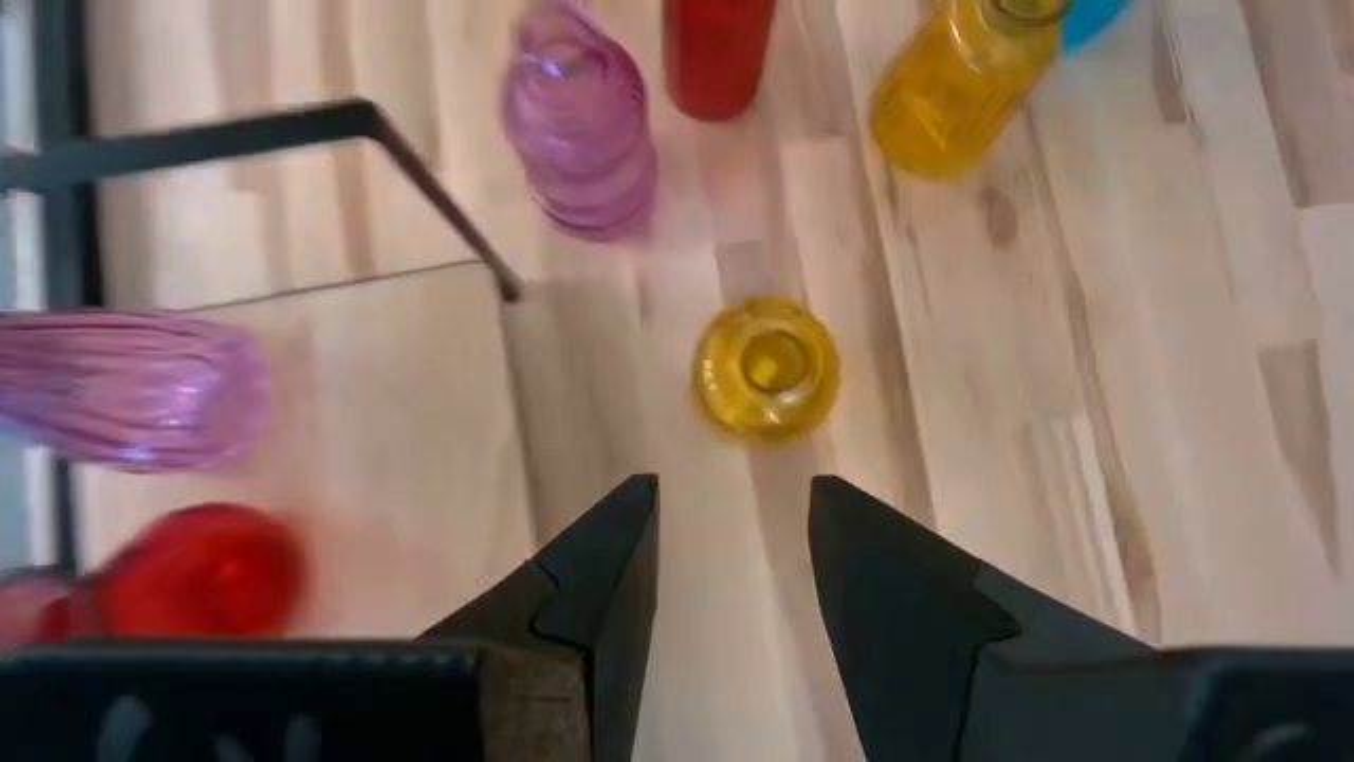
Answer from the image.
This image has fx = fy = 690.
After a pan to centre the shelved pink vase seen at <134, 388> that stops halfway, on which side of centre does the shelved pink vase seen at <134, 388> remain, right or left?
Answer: Left
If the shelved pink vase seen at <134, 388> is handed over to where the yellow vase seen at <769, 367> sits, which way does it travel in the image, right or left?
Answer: Right
